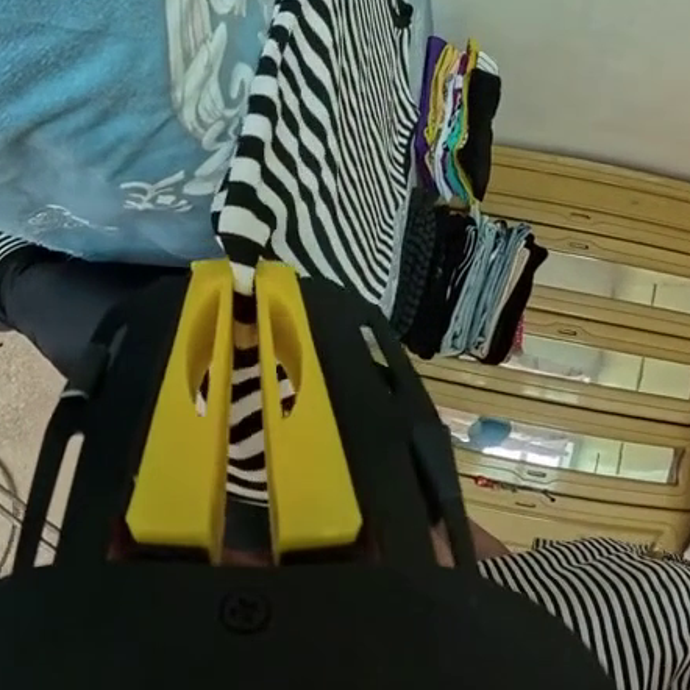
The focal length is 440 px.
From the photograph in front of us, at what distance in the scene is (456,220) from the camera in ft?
3.316

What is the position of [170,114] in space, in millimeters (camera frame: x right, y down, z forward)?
(-52, -71, 115)

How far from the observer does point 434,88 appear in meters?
0.934

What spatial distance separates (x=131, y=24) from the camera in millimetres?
80

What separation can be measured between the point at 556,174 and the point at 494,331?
995mm

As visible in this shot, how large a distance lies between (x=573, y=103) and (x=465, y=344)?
982 mm

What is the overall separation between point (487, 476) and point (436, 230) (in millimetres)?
1004

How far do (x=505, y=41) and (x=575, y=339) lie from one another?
3.440ft

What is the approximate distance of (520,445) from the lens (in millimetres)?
1578

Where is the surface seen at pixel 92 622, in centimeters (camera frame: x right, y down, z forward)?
(-3.0, 3.8, 4.5)

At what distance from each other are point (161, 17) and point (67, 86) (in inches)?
1.25

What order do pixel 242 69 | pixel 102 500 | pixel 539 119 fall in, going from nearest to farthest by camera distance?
pixel 102 500 < pixel 242 69 < pixel 539 119

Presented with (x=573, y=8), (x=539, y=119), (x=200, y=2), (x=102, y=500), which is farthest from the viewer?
(x=539, y=119)

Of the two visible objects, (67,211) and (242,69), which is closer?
(242,69)

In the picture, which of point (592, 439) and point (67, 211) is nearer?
point (67, 211)

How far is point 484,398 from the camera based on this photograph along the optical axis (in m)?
1.609

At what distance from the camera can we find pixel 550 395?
1.572 metres

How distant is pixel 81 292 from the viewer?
1.088 ft

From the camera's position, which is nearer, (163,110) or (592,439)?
(163,110)

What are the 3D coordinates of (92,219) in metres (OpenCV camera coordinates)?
(-0.143, -0.070, 0.214)

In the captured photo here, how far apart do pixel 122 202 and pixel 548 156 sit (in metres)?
1.829

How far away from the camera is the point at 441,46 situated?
93.3 centimetres

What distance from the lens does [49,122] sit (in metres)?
0.092
